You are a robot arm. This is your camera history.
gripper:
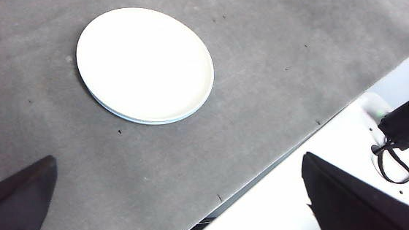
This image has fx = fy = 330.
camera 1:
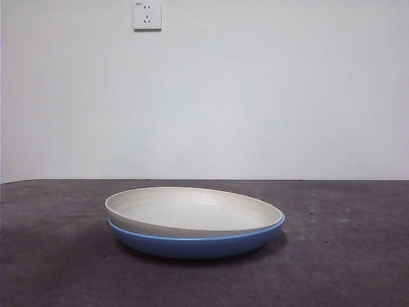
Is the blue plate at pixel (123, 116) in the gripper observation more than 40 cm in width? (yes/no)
no
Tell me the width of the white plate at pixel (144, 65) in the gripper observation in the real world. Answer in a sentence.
For the white plate at pixel (144, 65) in the gripper observation, the width is 21.3 cm.
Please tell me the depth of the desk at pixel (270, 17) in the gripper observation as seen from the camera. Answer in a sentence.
In camera coordinates, the desk at pixel (270, 17) in the gripper observation has a depth of 64.4 cm.
